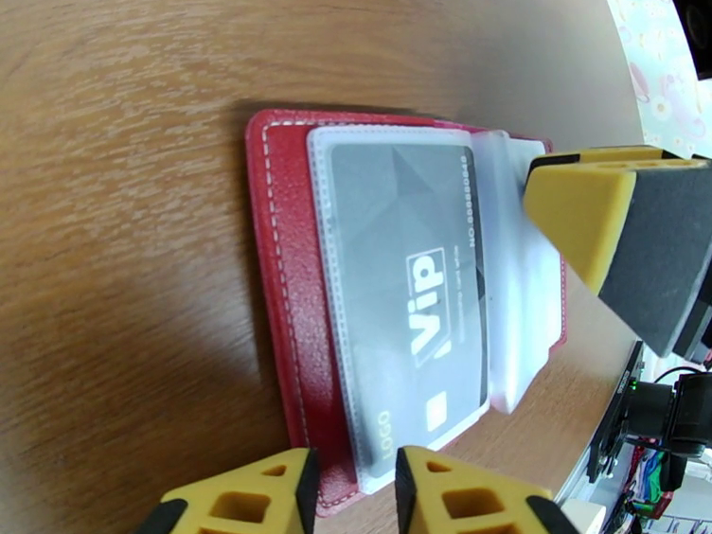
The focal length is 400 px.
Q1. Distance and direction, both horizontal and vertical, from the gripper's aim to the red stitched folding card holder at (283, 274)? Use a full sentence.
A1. To aim the arm at the red stitched folding card holder at (283, 274), jog it 0.7 in to the left and 1.8 in up.

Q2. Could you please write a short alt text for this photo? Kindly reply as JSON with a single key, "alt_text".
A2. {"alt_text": "An open red card holder with white stitching and clear plastic sleeves, showing a grey Vip card, on a wood-grain table with yellow and black gripper parts at the edges."}

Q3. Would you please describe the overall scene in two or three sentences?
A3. A red card holder with white stitching lies open on a brown wood-grain surface, with a grey card marked "Vip" in its clear sleeve. Yellow and black gripper parts reach in from the bottom and right edges. Beyond the table, on the right, there is some pale patterned material, dark equipment and a few colourful items.

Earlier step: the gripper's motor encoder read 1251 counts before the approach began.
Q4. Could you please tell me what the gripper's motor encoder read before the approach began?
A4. The gripper's motor encoder read 1251 counts before the approach began.

